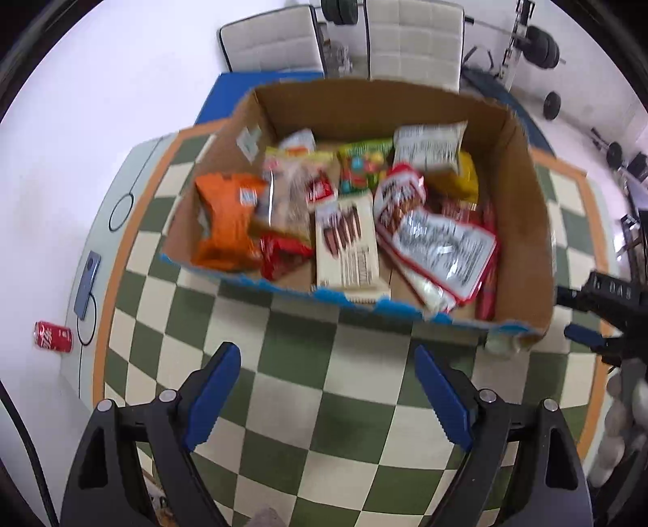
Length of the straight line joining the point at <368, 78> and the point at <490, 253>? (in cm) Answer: 23.0 cm
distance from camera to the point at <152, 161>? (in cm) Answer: 41.5 cm
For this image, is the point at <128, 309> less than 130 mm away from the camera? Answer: no
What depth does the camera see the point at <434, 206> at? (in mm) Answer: 252 mm
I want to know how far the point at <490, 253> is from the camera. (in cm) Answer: 21.3 cm
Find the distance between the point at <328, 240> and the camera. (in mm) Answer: 243 mm
